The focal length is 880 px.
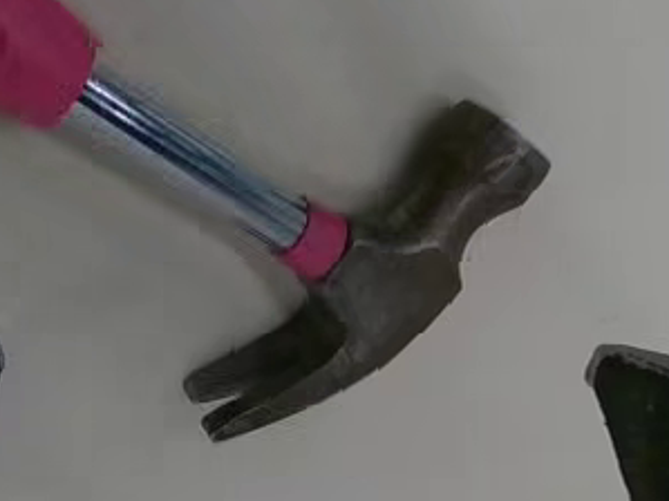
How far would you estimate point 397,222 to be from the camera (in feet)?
0.507

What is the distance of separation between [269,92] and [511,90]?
45 mm

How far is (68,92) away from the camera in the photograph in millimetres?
114

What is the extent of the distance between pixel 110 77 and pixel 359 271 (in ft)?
0.170

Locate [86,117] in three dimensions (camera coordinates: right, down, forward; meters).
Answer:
(-0.035, -0.019, 0.124)

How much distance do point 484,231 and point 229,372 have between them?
0.054 m

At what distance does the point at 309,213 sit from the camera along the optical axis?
144 mm

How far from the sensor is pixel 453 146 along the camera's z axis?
15.3 cm

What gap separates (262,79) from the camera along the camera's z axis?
13.6 cm

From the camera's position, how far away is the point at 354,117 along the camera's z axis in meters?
0.146

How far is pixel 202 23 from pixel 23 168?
3.4 cm

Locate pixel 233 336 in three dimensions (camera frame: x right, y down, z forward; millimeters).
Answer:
(-18, 15, 154)

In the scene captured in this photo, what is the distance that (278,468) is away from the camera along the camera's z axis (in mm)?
171

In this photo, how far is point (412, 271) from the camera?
0.492 feet

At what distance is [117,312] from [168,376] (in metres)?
0.017

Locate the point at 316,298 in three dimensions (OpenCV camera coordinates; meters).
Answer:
(-0.003, 0.009, 0.155)

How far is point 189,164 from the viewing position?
132 mm
